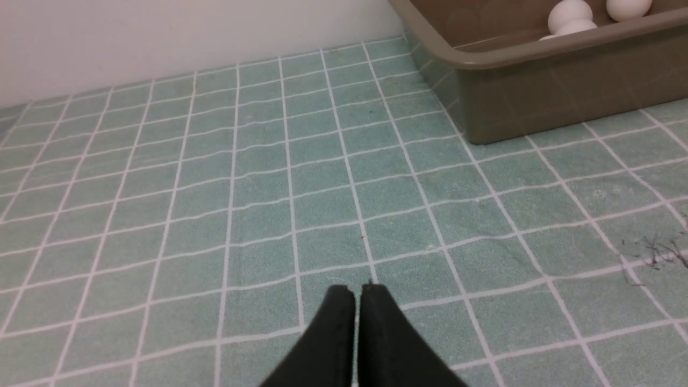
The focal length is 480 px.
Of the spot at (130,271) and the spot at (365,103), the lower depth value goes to the spot at (130,271).
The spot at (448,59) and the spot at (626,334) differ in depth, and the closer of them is the spot at (626,334).
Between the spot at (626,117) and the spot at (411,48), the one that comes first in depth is the spot at (626,117).
